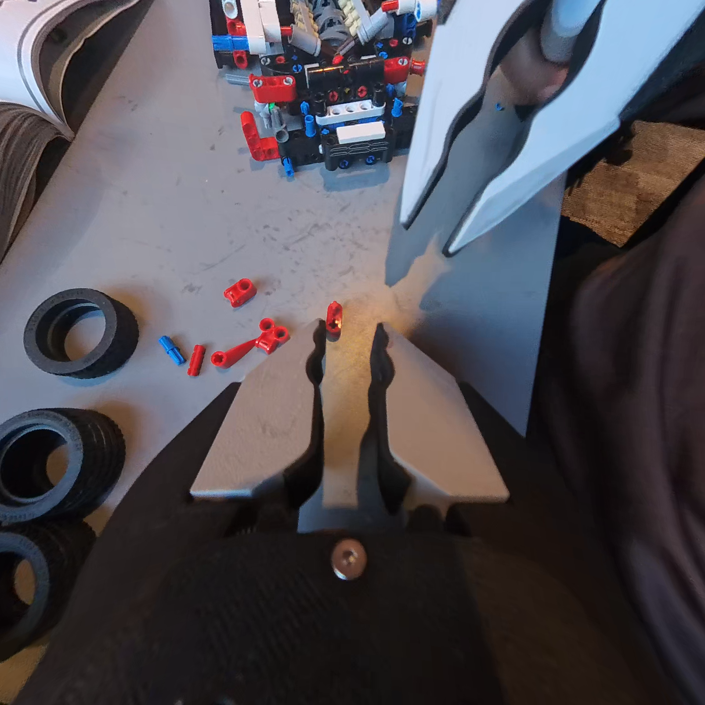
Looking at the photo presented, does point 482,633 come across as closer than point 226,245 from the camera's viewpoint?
Yes

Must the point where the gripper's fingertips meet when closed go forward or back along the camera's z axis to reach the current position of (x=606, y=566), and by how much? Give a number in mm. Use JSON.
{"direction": "back", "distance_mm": 99}

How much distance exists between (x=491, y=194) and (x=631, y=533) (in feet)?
0.551

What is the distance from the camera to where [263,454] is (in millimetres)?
72

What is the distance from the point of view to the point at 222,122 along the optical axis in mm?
185

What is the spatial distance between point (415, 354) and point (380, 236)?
9.1 cm

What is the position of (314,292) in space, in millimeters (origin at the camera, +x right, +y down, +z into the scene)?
(-20, -32, 160)

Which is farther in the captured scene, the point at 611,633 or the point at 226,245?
the point at 226,245

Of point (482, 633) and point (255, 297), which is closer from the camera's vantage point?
point (482, 633)

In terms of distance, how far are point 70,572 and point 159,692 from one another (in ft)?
0.392

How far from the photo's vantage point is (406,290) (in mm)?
162

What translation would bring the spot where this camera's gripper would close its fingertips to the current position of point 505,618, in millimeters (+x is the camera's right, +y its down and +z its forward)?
(23, 54, -109)

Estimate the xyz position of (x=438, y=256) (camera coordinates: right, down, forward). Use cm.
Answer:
(4.8, -5.4, 16.7)

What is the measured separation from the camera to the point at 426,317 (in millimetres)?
158

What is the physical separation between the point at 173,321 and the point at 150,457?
0.067 m

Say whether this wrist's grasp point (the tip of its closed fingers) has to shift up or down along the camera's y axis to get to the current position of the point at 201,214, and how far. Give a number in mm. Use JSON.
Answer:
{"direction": "up", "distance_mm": 64}

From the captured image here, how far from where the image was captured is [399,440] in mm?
75

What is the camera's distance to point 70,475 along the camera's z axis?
11.5cm

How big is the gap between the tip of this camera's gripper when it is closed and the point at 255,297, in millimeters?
54

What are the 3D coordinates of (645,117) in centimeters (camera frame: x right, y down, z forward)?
(18.7, -15.0, 18.9)

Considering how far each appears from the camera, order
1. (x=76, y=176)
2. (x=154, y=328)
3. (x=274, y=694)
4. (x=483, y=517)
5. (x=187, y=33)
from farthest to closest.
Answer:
(x=187, y=33) → (x=76, y=176) → (x=154, y=328) → (x=483, y=517) → (x=274, y=694)

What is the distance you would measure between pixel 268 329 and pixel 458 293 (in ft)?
0.339

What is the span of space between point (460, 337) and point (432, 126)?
93 mm

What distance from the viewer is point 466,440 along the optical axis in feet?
0.248

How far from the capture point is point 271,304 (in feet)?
0.518

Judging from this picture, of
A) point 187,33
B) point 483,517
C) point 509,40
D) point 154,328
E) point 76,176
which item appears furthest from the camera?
point 187,33

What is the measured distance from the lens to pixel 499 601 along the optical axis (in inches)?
1.78
